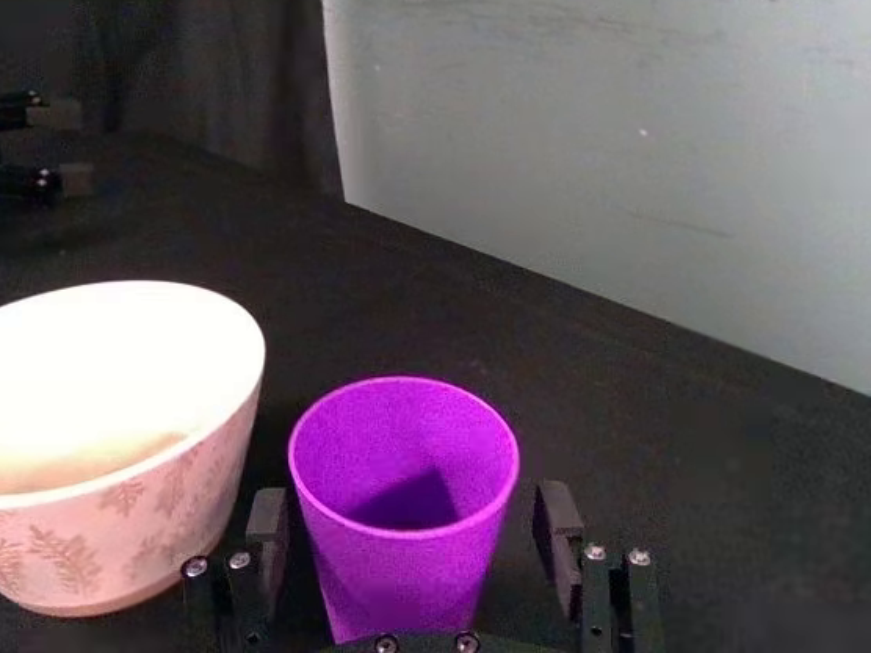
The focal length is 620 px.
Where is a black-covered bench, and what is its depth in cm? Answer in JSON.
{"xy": [603, 371], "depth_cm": 34.4}
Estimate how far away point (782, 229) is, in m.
0.581
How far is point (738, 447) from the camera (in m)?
0.292
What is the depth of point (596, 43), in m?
0.651
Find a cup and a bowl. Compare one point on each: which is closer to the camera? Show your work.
Cup: at (403, 497), depth ~ 22.2 cm
Bowl: at (72, 432), depth ~ 27.5 cm
Comparison: 22.2 < 27.5
Closer to the camera: cup
